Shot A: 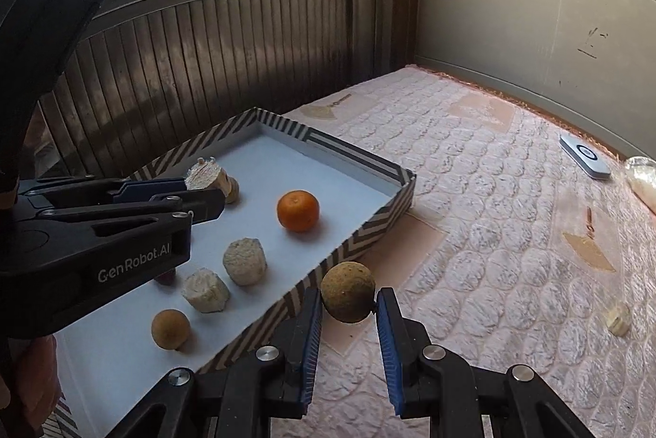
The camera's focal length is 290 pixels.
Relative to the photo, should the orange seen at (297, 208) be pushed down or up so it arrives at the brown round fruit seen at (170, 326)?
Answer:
Down
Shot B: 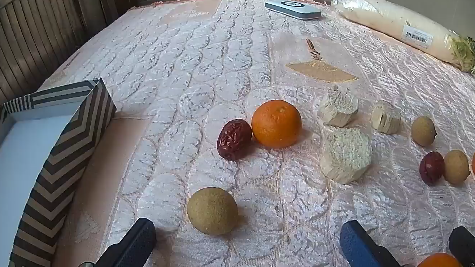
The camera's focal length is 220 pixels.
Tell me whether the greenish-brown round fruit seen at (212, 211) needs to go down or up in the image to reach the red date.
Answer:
Up
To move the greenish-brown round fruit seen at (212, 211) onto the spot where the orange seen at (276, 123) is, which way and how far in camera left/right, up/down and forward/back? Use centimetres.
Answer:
3.4cm to the right, 4.6cm up, 3.0cm forward
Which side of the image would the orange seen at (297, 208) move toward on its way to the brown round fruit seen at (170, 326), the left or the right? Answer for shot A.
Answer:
Left
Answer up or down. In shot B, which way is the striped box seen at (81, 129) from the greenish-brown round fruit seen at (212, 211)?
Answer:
Up
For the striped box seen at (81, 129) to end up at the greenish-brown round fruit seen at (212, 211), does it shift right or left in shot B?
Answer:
Right
